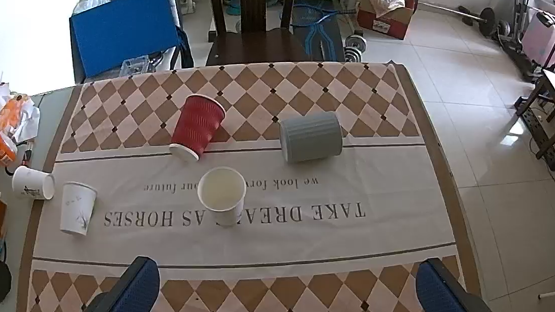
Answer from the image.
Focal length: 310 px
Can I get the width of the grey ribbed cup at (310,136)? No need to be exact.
4 in.
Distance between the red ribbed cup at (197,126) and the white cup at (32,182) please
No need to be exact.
15 in.
